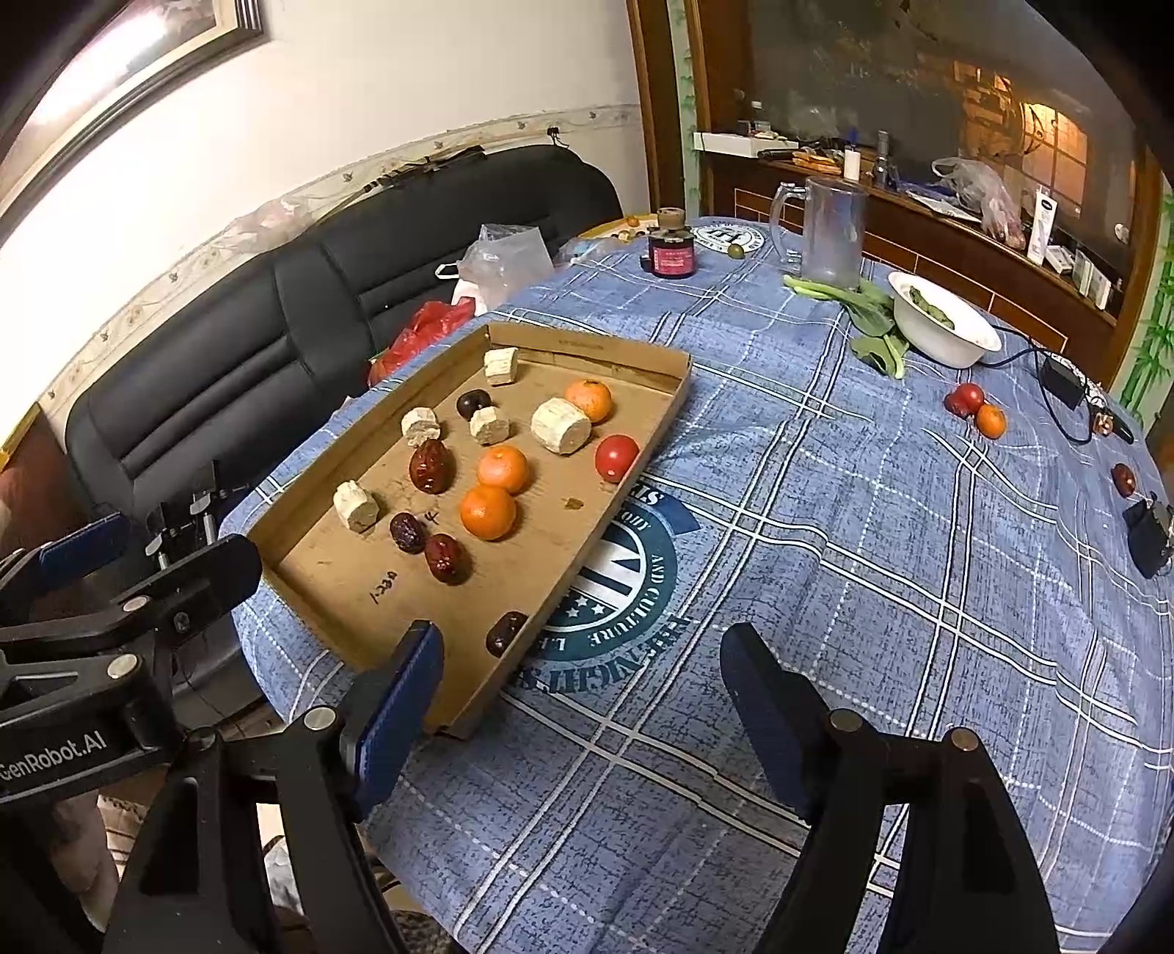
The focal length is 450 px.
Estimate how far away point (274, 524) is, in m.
0.267
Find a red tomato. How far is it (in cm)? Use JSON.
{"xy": [617, 452], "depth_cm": 28.2}
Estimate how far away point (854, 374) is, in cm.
34.0
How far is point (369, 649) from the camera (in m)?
0.230
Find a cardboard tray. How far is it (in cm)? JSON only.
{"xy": [352, 588], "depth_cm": 25.8}
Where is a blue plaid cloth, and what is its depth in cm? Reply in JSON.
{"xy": [939, 574], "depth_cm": 22.1}
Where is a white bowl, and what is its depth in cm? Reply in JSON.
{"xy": [939, 346], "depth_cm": 33.1}
